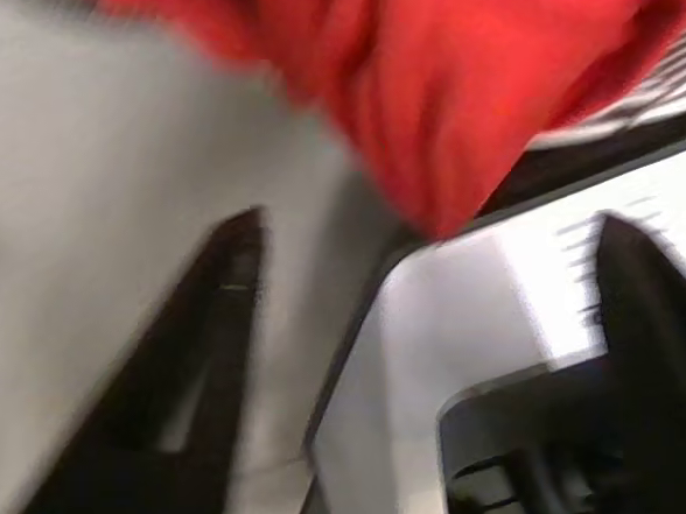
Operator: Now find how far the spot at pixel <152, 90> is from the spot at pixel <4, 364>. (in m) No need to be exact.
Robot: Approximately 0.34 m.
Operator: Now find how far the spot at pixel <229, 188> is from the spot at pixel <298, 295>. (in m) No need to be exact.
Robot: Approximately 0.12 m.
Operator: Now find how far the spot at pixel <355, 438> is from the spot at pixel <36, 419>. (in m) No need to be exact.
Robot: Approximately 0.48 m.
